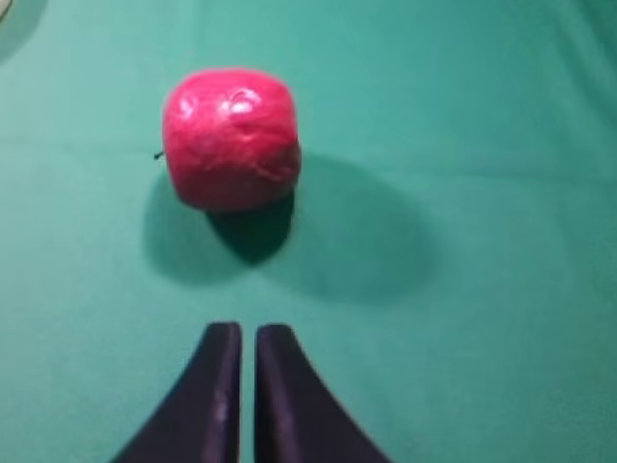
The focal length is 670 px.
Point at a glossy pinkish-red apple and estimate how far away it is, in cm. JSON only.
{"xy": [230, 126], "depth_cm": 31.8}
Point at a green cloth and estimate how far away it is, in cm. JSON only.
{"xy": [467, 26], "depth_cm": 44.5}
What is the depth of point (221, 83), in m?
0.33
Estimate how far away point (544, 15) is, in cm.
44.6
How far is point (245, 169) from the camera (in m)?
0.32
